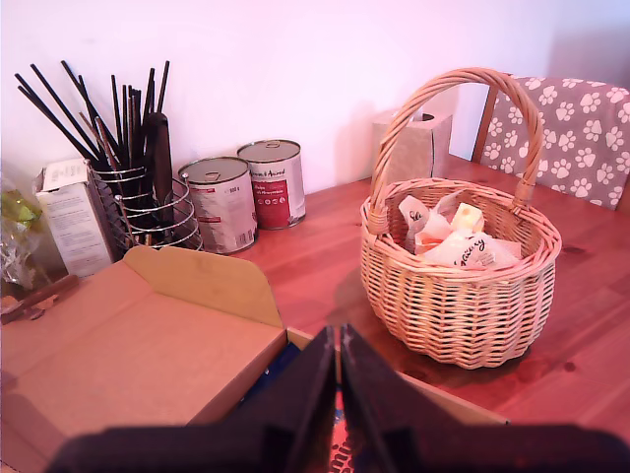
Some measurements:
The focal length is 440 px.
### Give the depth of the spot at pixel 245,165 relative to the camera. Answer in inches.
Maybe 26.7in.

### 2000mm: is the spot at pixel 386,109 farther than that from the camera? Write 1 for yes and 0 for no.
0

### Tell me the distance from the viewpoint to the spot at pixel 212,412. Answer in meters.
About 0.353m.

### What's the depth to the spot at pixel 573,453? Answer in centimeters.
Close to 5.3cm.

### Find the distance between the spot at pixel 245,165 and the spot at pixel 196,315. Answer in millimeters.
roughly 296mm

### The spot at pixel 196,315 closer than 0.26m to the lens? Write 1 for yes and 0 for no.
0

